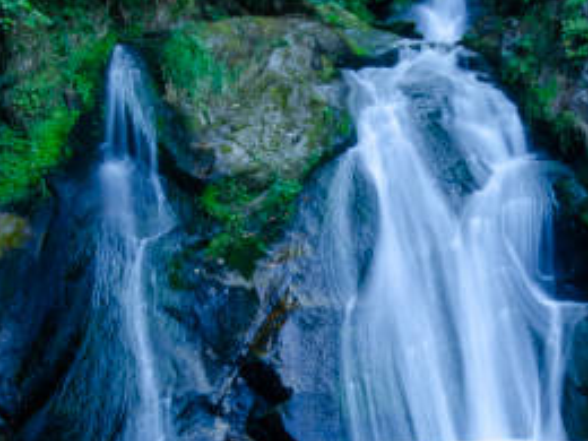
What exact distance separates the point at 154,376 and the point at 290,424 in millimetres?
1834

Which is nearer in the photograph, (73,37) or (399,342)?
(399,342)

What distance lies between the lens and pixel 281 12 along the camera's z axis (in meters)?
13.8

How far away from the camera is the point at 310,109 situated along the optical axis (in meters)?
11.5

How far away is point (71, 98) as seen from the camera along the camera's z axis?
11.2 meters

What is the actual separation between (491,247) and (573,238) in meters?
1.24

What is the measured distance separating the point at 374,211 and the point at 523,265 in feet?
7.81

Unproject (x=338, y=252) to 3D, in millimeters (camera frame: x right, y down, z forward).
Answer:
(657, 448, 10226)

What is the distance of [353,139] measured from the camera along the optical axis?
11.4 metres

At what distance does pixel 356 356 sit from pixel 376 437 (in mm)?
1083

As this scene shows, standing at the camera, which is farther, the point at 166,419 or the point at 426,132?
the point at 426,132

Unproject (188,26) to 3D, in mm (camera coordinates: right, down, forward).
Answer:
(-1630, -3171, 12237)

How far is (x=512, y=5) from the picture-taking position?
46.3 feet

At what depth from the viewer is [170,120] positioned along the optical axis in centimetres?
1123

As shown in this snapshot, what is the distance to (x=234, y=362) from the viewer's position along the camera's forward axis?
952cm

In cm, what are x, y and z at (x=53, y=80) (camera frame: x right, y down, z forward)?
(-337, -203, 1125)

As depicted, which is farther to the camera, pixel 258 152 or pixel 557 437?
pixel 258 152

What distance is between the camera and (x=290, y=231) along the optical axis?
10.3 m

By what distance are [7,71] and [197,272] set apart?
403 centimetres

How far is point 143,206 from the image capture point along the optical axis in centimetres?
1063

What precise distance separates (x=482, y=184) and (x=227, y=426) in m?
5.29
